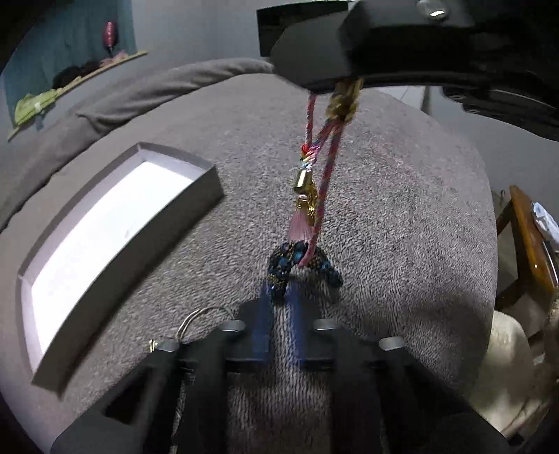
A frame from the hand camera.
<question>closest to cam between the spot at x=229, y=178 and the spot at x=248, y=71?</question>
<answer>spot at x=229, y=178</answer>
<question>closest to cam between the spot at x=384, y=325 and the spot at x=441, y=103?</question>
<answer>spot at x=384, y=325</answer>
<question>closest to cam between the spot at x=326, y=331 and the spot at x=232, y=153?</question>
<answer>spot at x=326, y=331</answer>
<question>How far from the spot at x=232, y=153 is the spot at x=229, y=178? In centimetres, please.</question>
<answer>5.7</answer>
